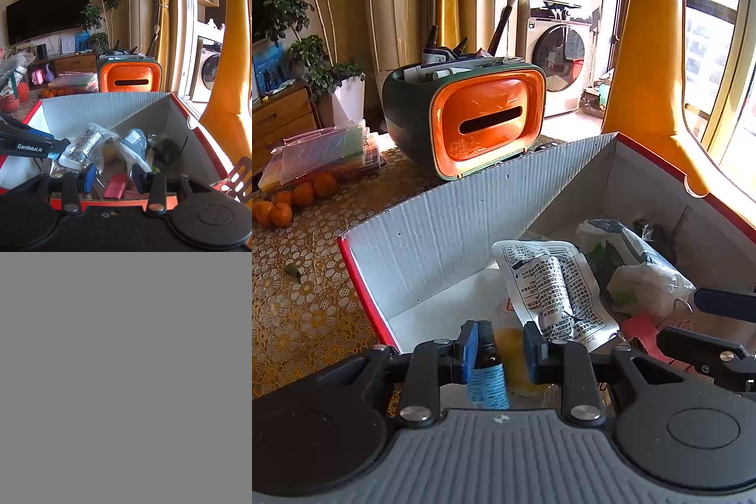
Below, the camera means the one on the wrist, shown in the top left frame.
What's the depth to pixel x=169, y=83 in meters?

Depth: 1.56 meters.

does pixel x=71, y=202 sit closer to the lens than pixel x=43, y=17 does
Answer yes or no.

yes

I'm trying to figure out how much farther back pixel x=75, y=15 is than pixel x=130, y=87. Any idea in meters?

Estimated 0.93 meters.

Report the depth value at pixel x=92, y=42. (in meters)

Pixel x=92, y=42 sits about 1.60 meters away.

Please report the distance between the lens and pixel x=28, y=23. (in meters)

It's roughly 1.22 meters from the lens.

